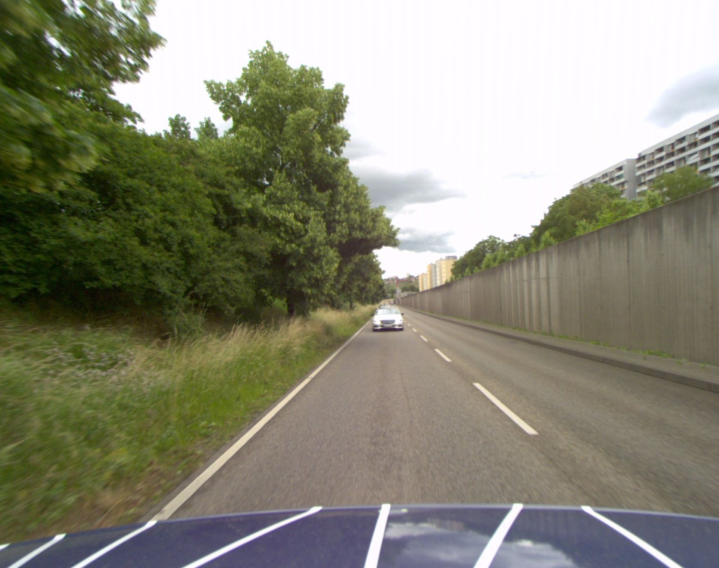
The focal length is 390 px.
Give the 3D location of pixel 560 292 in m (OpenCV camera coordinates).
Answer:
(7.07, 0.31, 13.11)

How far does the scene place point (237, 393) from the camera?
702 centimetres

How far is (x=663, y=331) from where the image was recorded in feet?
26.5

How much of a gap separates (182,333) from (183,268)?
6.06ft

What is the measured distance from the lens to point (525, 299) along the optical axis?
16.6 m

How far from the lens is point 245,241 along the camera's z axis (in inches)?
470

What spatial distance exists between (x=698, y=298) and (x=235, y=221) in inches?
494

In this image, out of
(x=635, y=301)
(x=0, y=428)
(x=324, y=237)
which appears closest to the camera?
(x=0, y=428)

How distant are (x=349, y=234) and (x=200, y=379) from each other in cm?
963

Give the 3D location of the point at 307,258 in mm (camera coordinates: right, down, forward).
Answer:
(-1717, -852, 13708)

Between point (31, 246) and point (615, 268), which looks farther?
point (615, 268)

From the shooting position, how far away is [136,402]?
5342 mm

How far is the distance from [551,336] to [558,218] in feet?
196

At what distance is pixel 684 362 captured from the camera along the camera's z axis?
24.6 feet

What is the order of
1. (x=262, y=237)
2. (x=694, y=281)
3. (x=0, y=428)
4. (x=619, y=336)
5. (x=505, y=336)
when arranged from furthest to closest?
(x=505, y=336) > (x=262, y=237) > (x=619, y=336) > (x=694, y=281) > (x=0, y=428)

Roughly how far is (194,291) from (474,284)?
19.8m

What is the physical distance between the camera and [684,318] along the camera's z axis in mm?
7469

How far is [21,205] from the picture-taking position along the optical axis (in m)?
3.34

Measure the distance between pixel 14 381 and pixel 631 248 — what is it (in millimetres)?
11959

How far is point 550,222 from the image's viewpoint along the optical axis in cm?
6482

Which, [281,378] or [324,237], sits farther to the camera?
[324,237]

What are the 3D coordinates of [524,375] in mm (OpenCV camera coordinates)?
(3676, 2032, 8258)

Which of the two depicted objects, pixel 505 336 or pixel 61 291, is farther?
pixel 505 336
